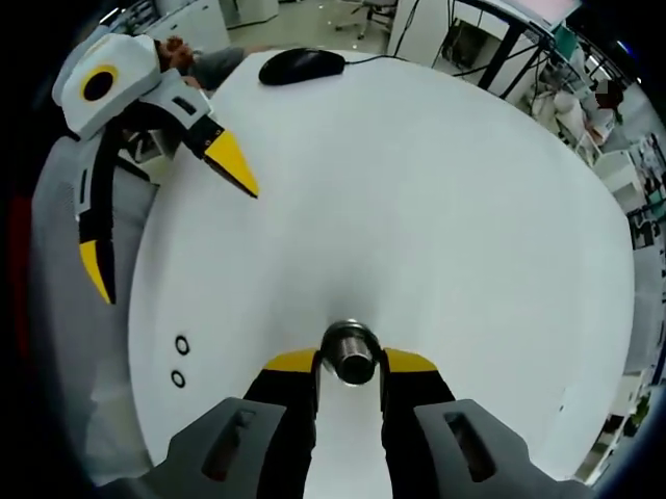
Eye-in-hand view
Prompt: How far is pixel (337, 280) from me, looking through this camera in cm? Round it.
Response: That's 17cm.

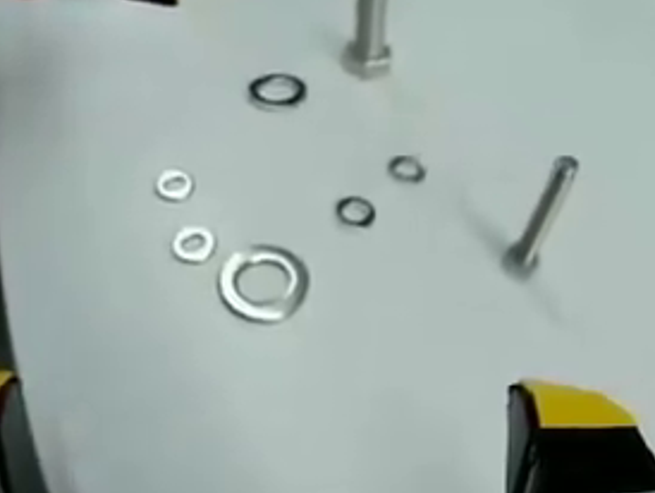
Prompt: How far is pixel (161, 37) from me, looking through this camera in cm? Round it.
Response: That's 33cm.

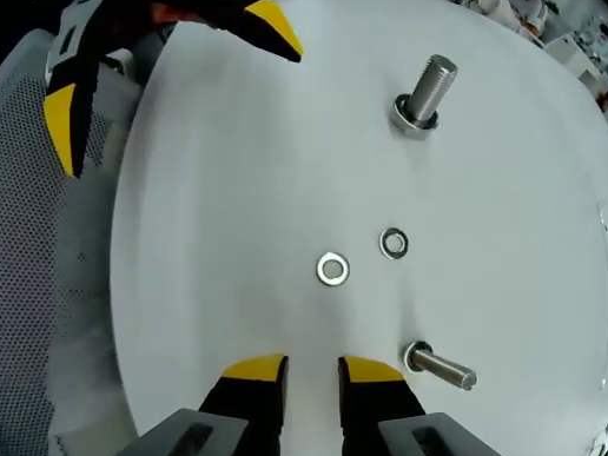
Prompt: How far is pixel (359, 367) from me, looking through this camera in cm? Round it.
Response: That's 9cm.

